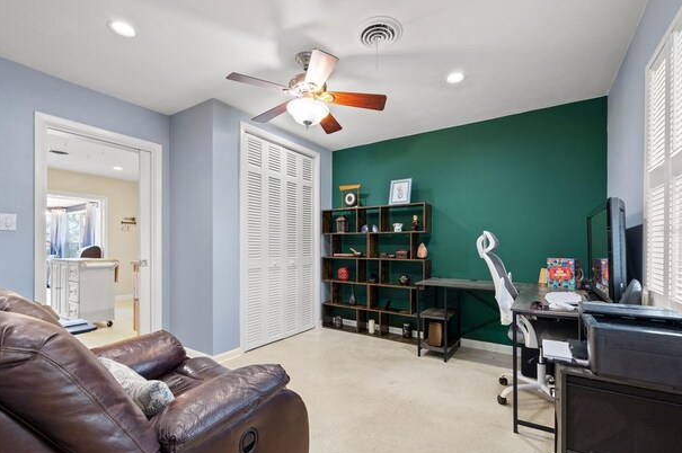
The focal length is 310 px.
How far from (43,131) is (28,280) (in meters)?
1.21

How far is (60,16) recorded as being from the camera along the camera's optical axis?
196 cm

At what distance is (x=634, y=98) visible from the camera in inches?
82.4

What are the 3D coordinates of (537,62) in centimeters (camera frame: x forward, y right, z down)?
(244, 151, -126)

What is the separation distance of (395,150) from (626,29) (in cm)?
243

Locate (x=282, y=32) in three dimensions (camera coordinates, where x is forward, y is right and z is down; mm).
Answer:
(2089, -387, -1285)

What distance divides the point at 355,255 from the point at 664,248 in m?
3.10

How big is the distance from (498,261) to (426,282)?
0.93 meters

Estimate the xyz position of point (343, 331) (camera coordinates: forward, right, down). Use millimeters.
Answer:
(4243, 33, 1430)

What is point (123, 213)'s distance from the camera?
267 inches

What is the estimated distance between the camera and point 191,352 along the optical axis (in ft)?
10.5

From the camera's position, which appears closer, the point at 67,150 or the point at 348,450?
the point at 348,450

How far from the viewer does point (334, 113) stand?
134 inches

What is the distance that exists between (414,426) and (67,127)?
3638mm

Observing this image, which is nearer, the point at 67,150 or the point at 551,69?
the point at 551,69

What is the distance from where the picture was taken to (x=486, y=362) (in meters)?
3.13

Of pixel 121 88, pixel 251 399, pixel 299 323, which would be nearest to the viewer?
pixel 251 399

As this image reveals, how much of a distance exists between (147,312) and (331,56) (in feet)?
10.2

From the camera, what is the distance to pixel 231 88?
9.43 feet

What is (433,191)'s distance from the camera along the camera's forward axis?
3.89 metres

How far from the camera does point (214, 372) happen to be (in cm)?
176

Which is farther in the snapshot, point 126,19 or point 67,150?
point 67,150

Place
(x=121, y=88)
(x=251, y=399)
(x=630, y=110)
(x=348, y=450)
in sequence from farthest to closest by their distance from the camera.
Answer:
(x=121, y=88) → (x=630, y=110) → (x=348, y=450) → (x=251, y=399)
